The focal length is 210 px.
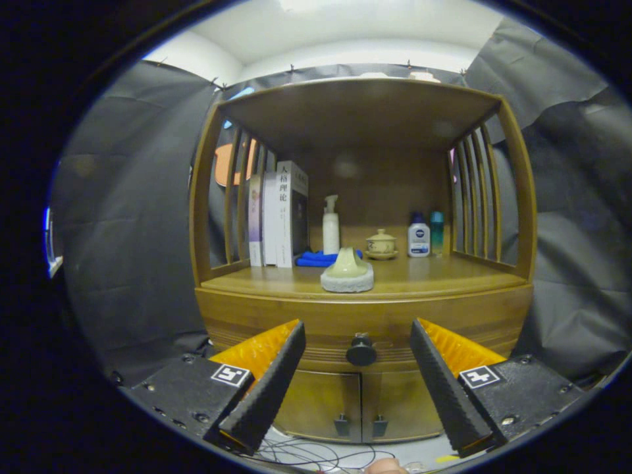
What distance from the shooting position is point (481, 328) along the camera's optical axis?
8.01 inches

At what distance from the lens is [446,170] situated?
513mm

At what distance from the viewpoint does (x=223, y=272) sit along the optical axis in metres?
0.383

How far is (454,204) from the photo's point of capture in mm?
489

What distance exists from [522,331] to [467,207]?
74.3cm

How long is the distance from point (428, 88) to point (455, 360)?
0.423 metres

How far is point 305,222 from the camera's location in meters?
0.604

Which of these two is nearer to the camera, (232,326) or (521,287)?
(521,287)

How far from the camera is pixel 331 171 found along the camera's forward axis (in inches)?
23.91

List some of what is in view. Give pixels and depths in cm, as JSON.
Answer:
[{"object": "curved wooden cabinet", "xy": [364, 309], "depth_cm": 24.2}, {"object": "small round black knob", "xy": [361, 350], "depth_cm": 20.9}]

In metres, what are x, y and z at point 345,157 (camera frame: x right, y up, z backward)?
(0.078, 0.277, -0.595)

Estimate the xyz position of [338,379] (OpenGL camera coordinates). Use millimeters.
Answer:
(18, -255, -258)

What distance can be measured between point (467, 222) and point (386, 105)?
1.203ft

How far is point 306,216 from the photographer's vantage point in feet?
1.985

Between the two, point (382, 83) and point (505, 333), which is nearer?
point (505, 333)

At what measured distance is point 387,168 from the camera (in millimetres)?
568

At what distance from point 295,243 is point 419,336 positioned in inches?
16.38

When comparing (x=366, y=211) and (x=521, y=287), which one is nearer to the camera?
(x=521, y=287)
